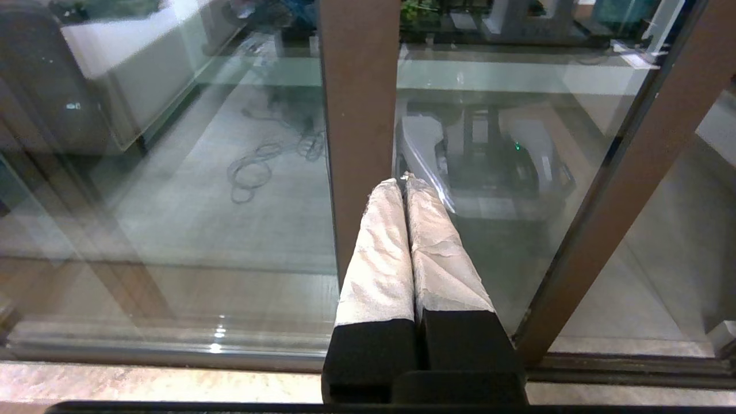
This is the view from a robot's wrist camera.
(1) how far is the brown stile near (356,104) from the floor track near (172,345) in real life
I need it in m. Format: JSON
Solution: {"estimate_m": 0.905}
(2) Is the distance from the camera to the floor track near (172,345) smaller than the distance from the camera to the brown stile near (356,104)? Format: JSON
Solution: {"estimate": false}
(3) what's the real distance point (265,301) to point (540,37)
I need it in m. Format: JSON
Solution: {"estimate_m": 0.718}
